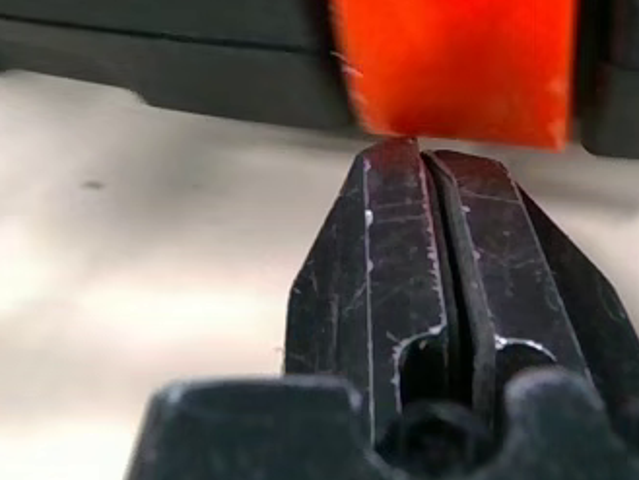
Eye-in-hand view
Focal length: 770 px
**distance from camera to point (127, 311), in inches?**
Roughly 4.9in from the viewpoint.

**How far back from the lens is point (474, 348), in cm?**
About 6.4cm from the camera.

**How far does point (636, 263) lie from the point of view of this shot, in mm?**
About 105mm.

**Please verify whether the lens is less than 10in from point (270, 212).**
yes

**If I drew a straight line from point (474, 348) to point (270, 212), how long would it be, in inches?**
That's roughly 2.7in.

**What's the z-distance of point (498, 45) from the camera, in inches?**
Estimated at 3.4in.

